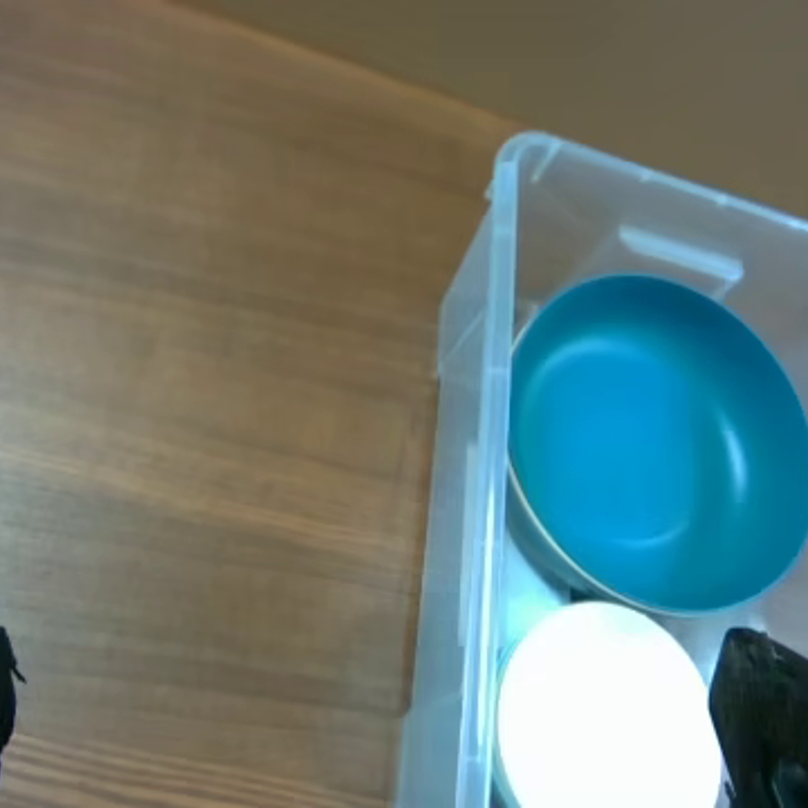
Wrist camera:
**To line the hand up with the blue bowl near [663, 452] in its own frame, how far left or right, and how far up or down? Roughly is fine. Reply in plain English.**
Shift 190 millimetres right and 160 millimetres down.

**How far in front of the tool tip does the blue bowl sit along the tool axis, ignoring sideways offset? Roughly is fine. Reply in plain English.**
337 millimetres ahead.

